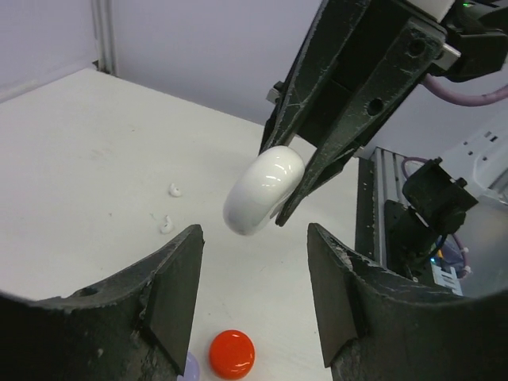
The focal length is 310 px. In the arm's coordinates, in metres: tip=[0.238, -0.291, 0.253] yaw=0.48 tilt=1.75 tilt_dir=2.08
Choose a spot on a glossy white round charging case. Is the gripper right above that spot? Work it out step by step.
Glossy white round charging case: pixel (265, 186)
Going straight down, the gripper lands at: (253, 229)
Gap right in the picture ≈ 0.000 m
Gap up in the picture ≈ -0.001 m
Picture right, in the arm's axes = (cos(yaw), sin(yaw)) = (cos(0.48), sin(0.48)) = (0.887, 0.462)
Picture up, in the arm's axes = (-sin(yaw), cos(yaw)) = (-0.462, 0.887)
Move = gap right × picture right + gap up × picture up = 0.000 × (0.887, 0.462) + (-0.001) × (-0.462, 0.887) = (0.000, -0.001) m
New position = tip + move = (0.238, -0.291) + (0.000, -0.001) = (0.238, -0.292) m
Distance to move = √(0.000² + (-0.001)²) = 0.001 m
Lined up (within 0.02 m)? 0.001 < 0.02, so yes
